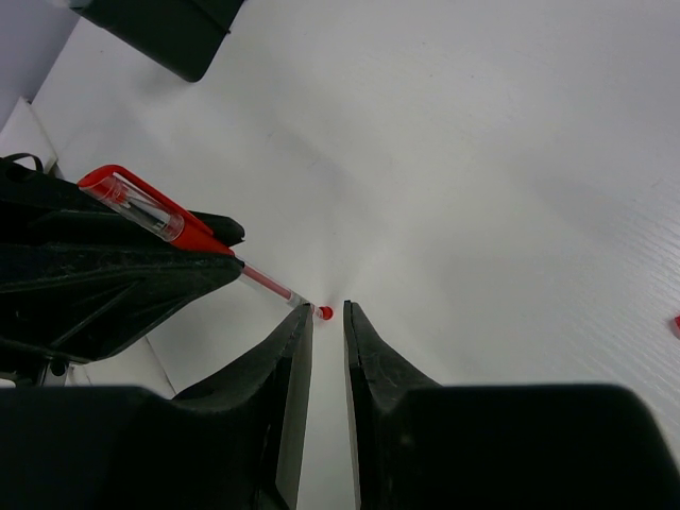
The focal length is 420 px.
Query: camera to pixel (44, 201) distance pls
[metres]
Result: The depth is 0.150 metres.
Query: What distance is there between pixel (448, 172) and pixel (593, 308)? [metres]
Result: The distance is about 0.101 metres.
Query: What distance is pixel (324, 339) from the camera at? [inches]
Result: Somewhere near 9.9 inches.
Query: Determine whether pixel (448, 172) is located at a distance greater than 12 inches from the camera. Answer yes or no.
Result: no
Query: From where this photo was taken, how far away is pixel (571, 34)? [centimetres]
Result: Depth: 21.7 centimetres.
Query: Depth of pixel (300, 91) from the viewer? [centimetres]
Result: It's about 30.9 centimetres away.
